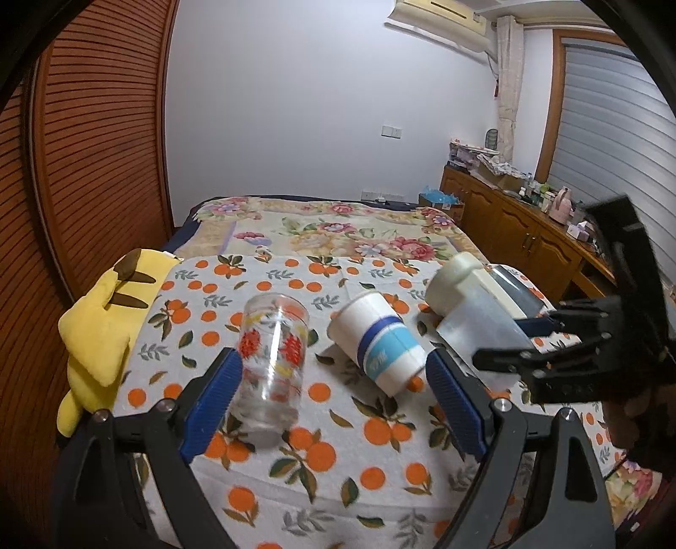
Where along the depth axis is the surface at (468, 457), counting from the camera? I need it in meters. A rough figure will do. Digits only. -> 0.17
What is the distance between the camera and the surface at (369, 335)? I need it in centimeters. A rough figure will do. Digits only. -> 22
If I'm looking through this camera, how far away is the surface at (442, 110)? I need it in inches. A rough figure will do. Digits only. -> 70
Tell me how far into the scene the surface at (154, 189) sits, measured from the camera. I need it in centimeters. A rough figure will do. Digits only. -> 85
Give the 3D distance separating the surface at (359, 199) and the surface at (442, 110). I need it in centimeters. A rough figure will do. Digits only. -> 115
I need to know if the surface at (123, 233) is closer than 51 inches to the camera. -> Yes.
